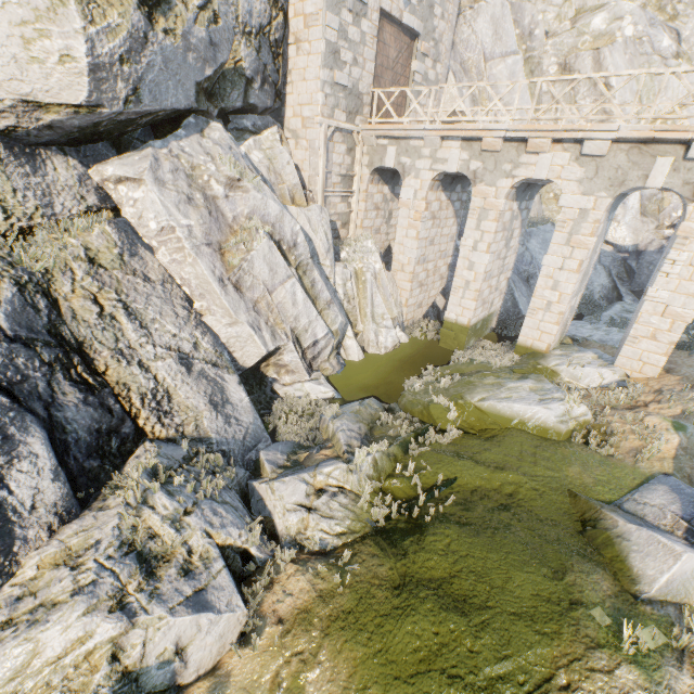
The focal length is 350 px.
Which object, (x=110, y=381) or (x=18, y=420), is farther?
(x=110, y=381)

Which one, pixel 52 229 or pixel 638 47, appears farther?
pixel 638 47

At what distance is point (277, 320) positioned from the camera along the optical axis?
35.4 feet

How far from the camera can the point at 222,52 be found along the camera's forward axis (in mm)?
10141

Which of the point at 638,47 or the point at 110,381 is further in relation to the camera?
the point at 638,47

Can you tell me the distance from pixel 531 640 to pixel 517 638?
0.59 feet

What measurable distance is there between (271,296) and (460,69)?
19.0 meters

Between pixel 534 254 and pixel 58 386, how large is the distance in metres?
22.7

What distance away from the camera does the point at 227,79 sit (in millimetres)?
11016

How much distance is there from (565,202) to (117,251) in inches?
505

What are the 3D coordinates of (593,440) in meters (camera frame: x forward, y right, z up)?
(8.43, 5.99, -2.28)

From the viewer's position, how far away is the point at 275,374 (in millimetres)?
11367

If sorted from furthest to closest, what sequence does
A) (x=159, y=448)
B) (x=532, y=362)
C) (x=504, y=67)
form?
(x=504, y=67), (x=532, y=362), (x=159, y=448)

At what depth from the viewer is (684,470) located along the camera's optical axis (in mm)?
7645

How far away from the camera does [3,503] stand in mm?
5035

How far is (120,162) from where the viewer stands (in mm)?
8633

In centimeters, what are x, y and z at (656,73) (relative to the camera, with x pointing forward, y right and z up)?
(875, 781, 690)

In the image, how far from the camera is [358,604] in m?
5.59

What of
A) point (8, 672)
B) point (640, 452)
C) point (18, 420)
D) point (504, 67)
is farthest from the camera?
point (504, 67)

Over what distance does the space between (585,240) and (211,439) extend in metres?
12.3

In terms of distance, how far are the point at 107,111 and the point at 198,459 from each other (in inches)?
309

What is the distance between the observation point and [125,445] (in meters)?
6.95

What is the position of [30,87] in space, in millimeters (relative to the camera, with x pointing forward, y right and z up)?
(6848, -6238, 5125)
